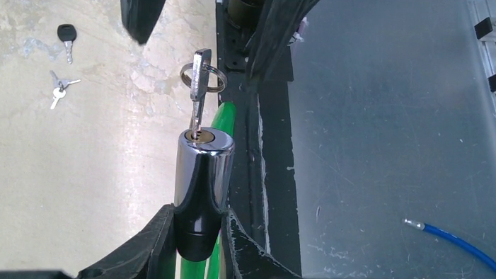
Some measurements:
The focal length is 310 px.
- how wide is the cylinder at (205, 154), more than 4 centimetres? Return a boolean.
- False
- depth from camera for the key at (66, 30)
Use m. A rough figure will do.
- Looks like 0.46 metres.
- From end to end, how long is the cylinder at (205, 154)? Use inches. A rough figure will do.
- 2 inches end to end.
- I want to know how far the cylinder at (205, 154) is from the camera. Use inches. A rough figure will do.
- Estimated at 4 inches.
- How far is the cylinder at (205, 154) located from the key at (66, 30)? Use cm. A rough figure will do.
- My estimate is 46 centimetres.
